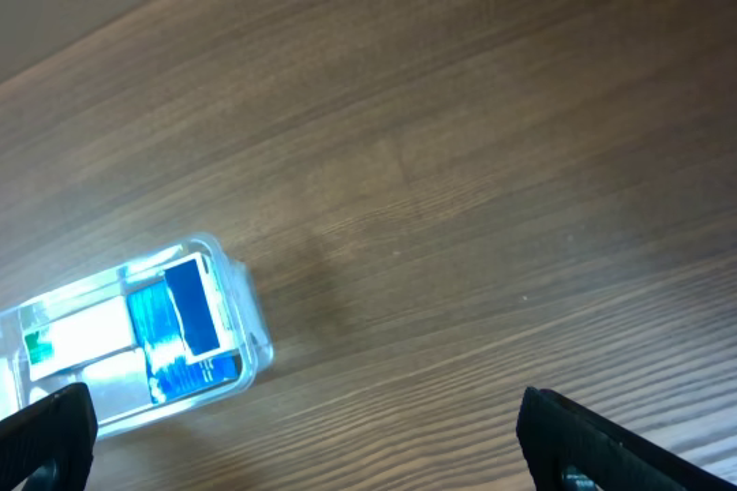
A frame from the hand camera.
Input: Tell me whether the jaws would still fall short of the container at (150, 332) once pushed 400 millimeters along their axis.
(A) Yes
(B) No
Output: B
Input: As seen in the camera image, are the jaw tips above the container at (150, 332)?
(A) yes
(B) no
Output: B
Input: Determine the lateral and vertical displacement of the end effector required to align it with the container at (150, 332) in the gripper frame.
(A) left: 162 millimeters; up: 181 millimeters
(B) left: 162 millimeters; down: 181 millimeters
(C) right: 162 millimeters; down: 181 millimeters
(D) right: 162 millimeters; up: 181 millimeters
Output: B
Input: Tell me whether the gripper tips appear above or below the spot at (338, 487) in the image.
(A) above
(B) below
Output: A
